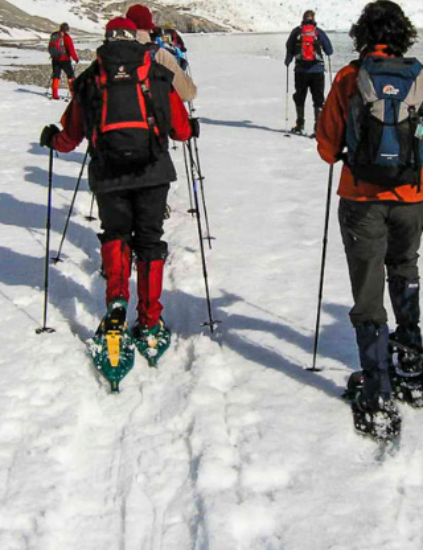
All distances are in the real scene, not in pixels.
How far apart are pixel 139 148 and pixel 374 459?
2.48 m

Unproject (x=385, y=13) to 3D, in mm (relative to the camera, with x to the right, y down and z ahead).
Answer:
(991, -1487, 3392)

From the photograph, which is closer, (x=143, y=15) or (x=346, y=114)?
(x=346, y=114)

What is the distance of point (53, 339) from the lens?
534cm

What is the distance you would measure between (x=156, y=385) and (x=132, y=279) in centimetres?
212

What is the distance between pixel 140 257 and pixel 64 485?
179 centimetres

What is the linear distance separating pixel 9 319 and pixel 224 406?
2323 millimetres

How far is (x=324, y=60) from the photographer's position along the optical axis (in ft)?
41.5

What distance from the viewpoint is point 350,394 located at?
422 centimetres

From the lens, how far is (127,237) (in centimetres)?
493

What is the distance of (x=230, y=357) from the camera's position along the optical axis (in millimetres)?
4957

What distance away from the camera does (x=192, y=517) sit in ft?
11.1

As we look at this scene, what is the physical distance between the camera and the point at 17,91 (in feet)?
67.5

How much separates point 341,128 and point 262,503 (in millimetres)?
2065

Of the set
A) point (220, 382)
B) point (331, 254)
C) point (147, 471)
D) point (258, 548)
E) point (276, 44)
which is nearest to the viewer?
point (258, 548)

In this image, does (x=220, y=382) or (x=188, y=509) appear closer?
(x=188, y=509)

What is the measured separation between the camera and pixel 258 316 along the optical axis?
5621mm

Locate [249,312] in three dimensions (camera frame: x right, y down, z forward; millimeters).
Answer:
(340, 318, 5709)

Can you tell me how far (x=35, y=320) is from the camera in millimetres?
5671

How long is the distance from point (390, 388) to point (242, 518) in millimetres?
1232

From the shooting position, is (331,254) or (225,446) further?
(331,254)

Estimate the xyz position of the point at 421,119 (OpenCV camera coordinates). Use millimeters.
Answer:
(1161, -858, 3357)

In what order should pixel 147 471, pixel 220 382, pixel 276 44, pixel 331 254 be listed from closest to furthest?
pixel 147 471 → pixel 220 382 → pixel 331 254 → pixel 276 44
